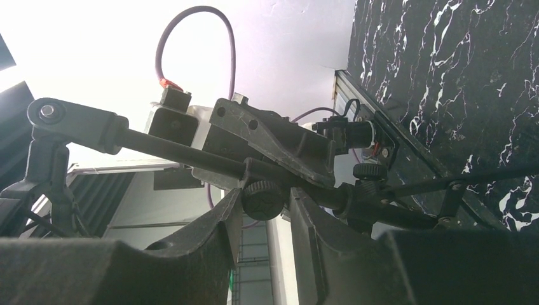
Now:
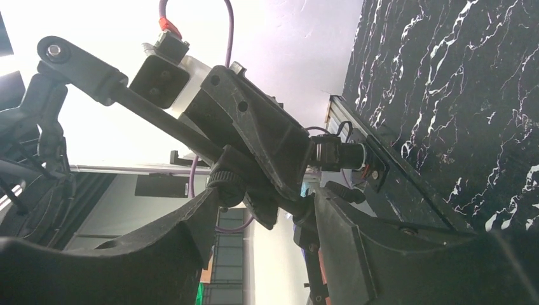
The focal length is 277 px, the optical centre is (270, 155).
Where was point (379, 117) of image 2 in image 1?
[385, 92]
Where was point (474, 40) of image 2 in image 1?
[480, 3]
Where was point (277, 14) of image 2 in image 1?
out of view
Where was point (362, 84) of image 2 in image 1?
[366, 57]
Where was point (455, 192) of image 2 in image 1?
[467, 170]
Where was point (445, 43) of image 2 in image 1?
[450, 8]
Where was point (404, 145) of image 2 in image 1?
[412, 121]
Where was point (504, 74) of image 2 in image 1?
[515, 41]
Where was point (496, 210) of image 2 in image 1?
[509, 189]
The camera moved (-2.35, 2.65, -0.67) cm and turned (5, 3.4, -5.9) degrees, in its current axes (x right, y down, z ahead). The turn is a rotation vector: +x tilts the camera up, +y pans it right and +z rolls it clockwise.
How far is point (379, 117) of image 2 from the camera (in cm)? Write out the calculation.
Same point in image 1: (385, 92)
Lens distortion: small
With the camera's turn undone = (385, 92) rotated by (-5, -3.4, 5.9) degrees = (369, 129)
Disparity in y = 129 - 117 = 12 px
Pixels from centre = 129 - 155 = -26 px
Depth = (focal length × move down - pixels from centre × move ahead) / disparity = (277 × 2.65 - (-26) × (-0.67)) / 12 = (734.05 - 17.42) / 12 = 716.63 / 12 = 59.7 cm
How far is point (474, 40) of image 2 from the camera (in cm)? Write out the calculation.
Same point in image 1: (480, 3)
Lens distortion: small
With the camera's turn undone = (480, 3) rotated by (-5, -3.4, 5.9) degrees = (460, 58)
Disparity in y = 58 - 40 = 18 px
Pixels from centre = 58 - 155 = -97 px
Depth = (focal length × move down - pixels from centre × move ahead) / disparity = (277 × 2.65 - (-97) × (-0.67)) / 18 = (734.05 - 64.99) / 18 = 669.06 / 18 = 37.2 cm
